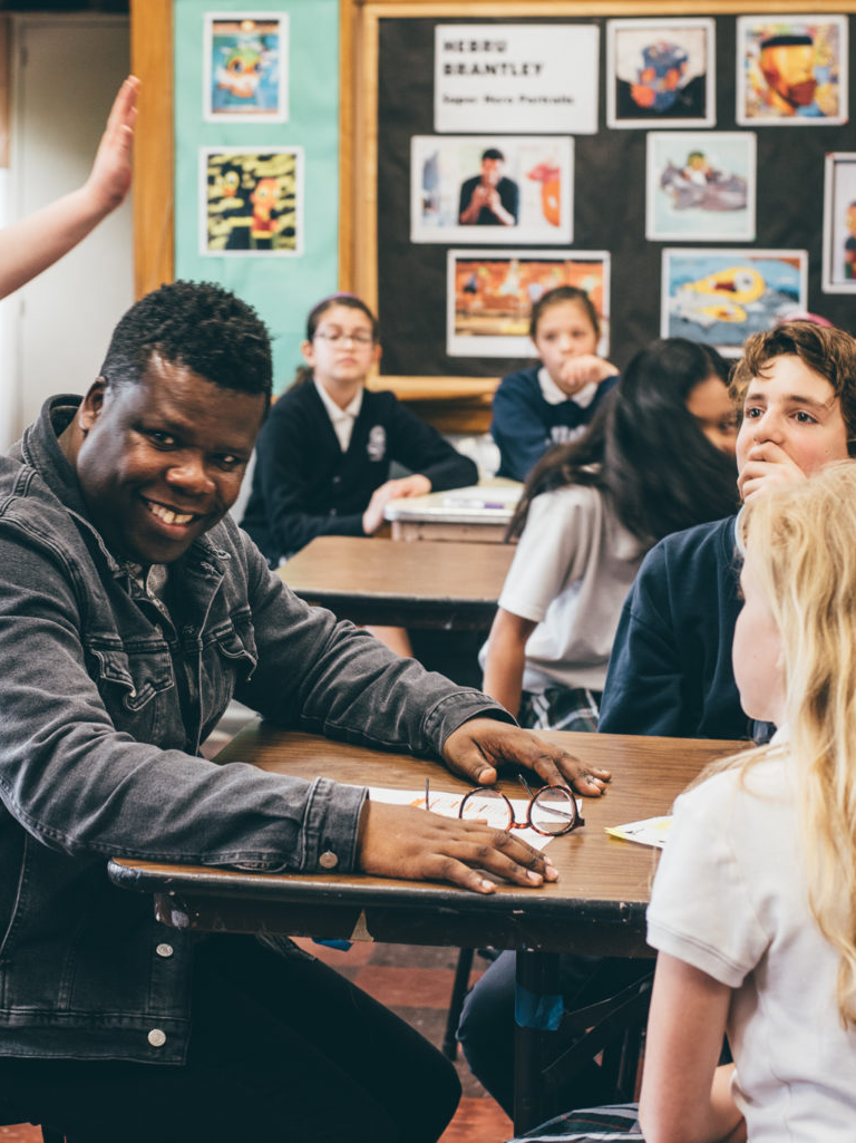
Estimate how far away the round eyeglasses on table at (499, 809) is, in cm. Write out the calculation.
Edge pixels: (450, 808), (578, 808)
Real size ≈ 13.5 cm
Size in the image = 578 - 450 = 128 px
Focal length ≈ 1610 px
Distance = focal length * real size / size in the image = 1610 * 13.5 / 128 = 169.8 cm
